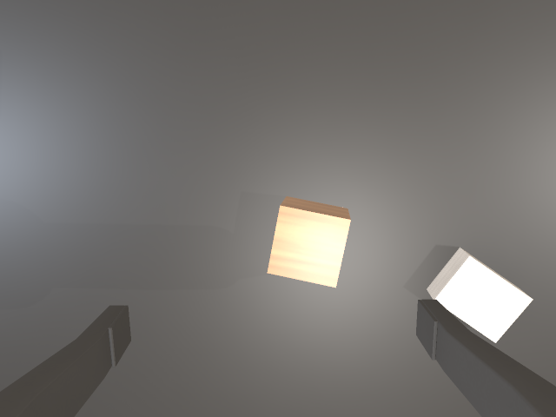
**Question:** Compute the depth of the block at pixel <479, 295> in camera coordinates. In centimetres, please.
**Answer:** 20.4 centimeters

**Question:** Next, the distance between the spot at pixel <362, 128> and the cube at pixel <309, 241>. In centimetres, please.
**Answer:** 6.1 centimeters

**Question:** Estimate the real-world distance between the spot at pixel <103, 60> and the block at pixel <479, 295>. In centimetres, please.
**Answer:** 20.6 centimeters

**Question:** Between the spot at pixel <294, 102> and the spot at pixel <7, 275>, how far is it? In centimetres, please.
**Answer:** 17.7 centimeters

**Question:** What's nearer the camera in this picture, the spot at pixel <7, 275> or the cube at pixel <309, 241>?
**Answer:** The cube at pixel <309, 241>

